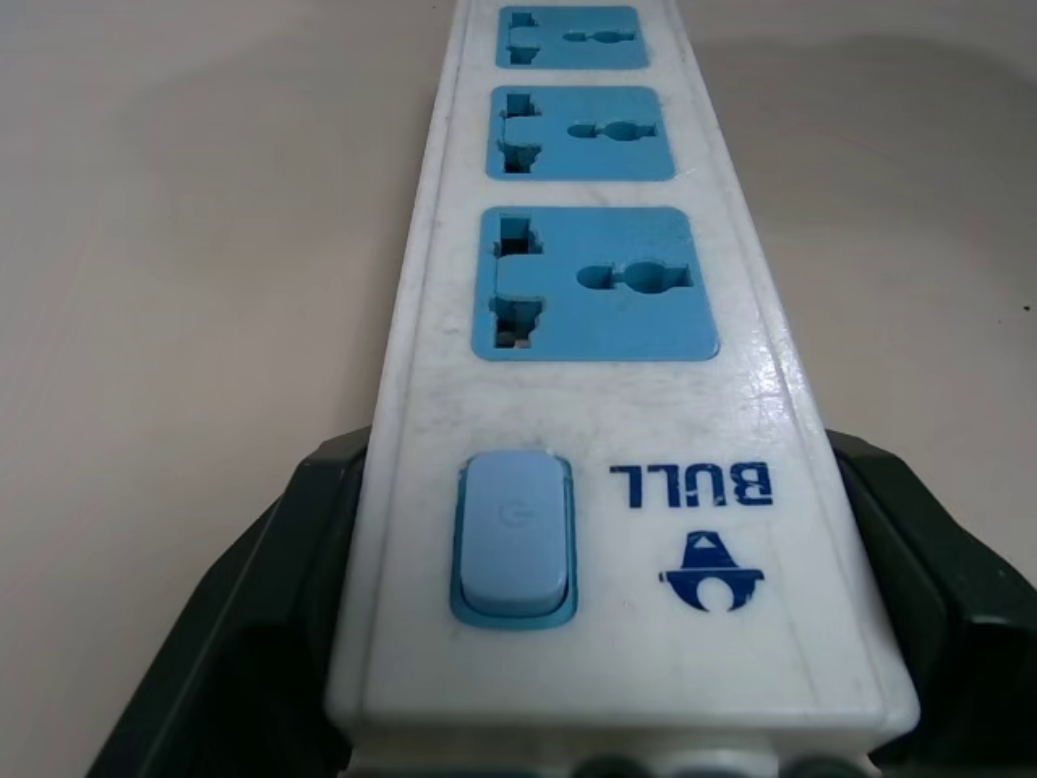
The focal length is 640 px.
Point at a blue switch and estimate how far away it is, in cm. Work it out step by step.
Location: (512, 582)
Opposite edges: (513, 451), (513, 628)
Size in pixels = 628 - 451 = 177 px
Real size ~ 1.8 cm
Distance from the camera = focal length * real size / size in pixels = 640 * 1.8 / 177 = 6.5 cm
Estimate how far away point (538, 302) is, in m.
0.09
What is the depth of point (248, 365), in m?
0.12
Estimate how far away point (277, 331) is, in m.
0.13
